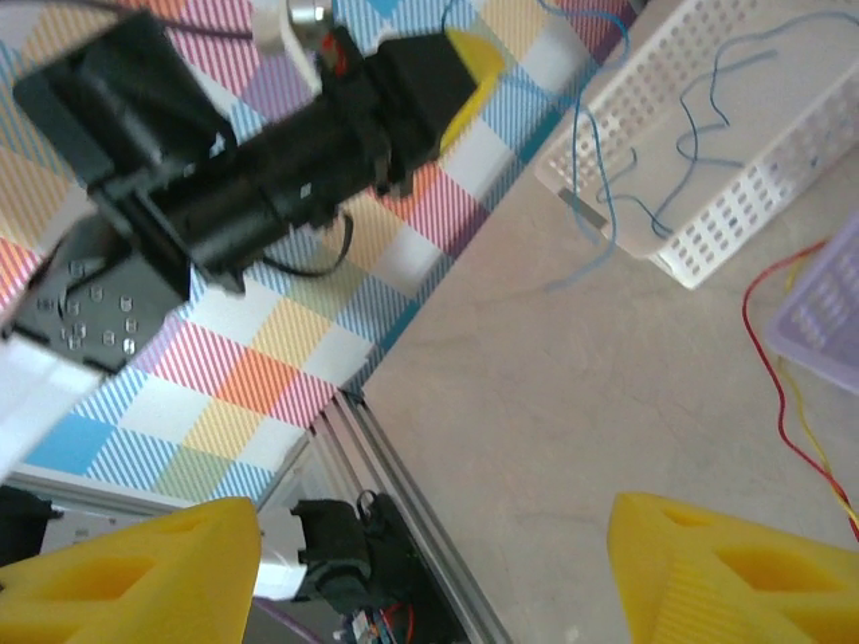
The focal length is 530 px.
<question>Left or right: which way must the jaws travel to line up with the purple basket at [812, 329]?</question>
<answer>right</answer>
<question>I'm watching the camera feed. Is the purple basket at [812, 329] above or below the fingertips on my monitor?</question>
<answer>above</answer>
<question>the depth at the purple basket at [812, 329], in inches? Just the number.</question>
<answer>13.9</answer>
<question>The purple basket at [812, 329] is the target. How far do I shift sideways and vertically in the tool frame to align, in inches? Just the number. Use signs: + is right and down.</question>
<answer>[10.2, 3.4]</answer>
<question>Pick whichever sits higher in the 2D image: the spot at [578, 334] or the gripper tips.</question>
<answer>the spot at [578, 334]</answer>
